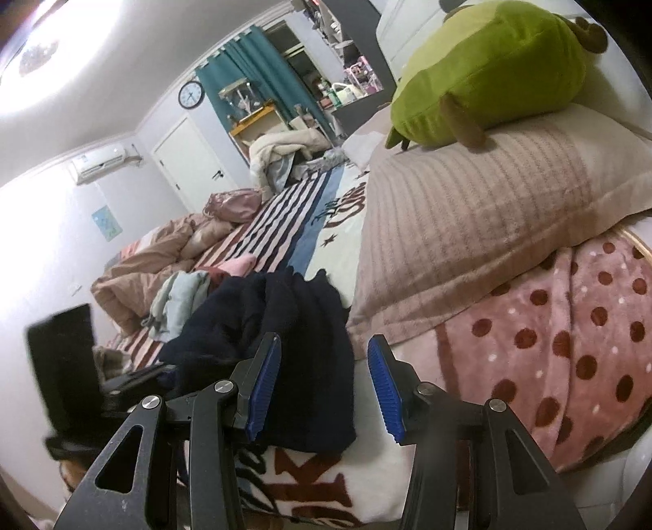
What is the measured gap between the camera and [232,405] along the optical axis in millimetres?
72

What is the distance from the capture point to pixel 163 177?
3101 millimetres

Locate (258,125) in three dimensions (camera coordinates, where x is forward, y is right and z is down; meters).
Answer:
(2.530, -0.733, -1.799)

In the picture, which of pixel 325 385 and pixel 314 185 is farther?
pixel 314 185

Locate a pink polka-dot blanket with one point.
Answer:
[571,334]

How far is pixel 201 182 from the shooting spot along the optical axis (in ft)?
10.38

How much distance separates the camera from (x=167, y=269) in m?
0.96

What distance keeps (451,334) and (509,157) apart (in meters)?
0.17

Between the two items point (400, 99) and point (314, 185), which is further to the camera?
point (314, 185)

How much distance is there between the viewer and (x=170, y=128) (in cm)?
267.1

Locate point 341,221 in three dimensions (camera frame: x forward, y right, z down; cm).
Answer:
(54.5, 4.7, -12.2)

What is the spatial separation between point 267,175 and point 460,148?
6.116 ft

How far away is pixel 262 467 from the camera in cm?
18.5

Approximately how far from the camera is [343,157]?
1144 millimetres

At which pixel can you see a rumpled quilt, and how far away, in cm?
(143, 273), 85.7 cm

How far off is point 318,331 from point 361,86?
1.92 meters

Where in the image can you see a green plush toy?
(497, 78)

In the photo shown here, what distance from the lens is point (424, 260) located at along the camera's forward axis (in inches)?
8.07

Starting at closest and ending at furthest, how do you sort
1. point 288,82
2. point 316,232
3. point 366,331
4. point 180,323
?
1. point 366,331
2. point 180,323
3. point 316,232
4. point 288,82

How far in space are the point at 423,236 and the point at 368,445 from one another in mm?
180

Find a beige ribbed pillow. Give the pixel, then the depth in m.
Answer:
(481,220), 0.170 m
